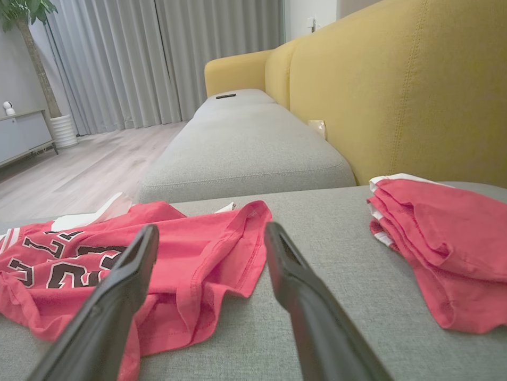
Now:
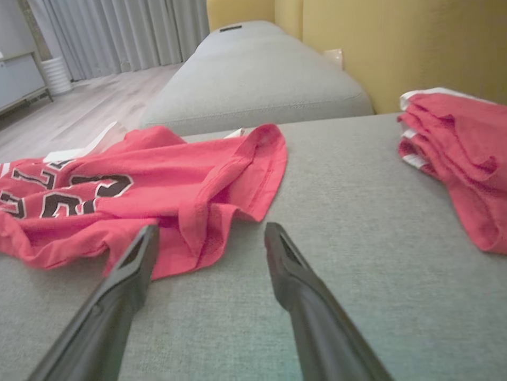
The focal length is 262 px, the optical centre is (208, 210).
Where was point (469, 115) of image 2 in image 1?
[426, 202]
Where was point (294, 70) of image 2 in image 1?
[282, 140]
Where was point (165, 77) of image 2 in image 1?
[165, 136]
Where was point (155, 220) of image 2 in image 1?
[155, 297]
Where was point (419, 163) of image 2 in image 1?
[388, 241]
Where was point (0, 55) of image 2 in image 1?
[12, 112]
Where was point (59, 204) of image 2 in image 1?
[66, 273]
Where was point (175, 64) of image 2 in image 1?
[175, 123]
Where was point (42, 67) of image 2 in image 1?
[50, 123]
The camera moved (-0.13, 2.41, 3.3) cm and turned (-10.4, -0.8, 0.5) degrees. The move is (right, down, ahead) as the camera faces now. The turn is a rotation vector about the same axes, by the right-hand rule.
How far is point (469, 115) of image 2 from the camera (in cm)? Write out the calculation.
Match in image 1: (426, 202)
Lens distortion: too large to triangulate
Depth ≈ 20.7 cm
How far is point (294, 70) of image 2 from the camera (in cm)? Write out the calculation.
Match in image 1: (282, 140)
Lens distortion: small
Without the rotation = (282, 140) rotated by (10.4, 0.8, -0.5) degrees = (290, 85)
Parallax in y = 85 - 70 = 15 px
Pixels from centre = 85 - 210 = -125 px
Depth = (focal length · move down - pixels from centre · move ahead) / parallax = (262 · 2.41 - (-125) · 3.3) / 15 = (631.42 - (-412.5)) / 15 = 1043.92 / 15 = 69.6 cm
